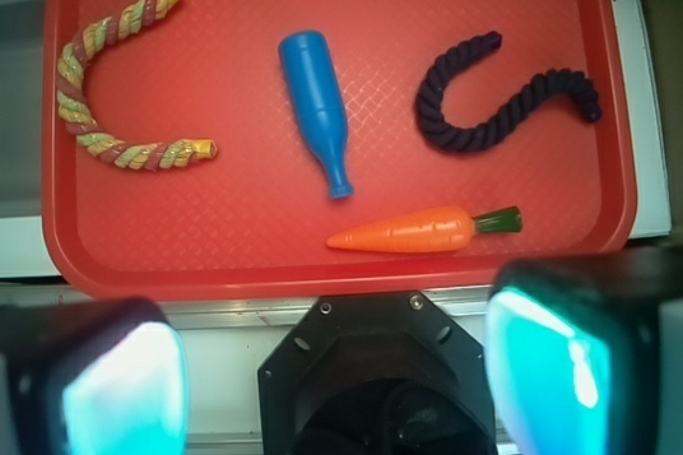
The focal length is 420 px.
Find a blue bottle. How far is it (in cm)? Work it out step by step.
Position in the image: (314, 112)
Endpoints: (299, 32), (341, 197)
Span in pixels = sqrt((341 - 299)^2 + (197 - 32)^2) = 170 px
Actual span: about 11.4 cm
Depth = focal length * actual span / span in pixels = 420 * 11.4 / 170 = 28.2 cm
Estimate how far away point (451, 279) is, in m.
0.28
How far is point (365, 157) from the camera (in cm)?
29.8
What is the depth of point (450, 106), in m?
0.30
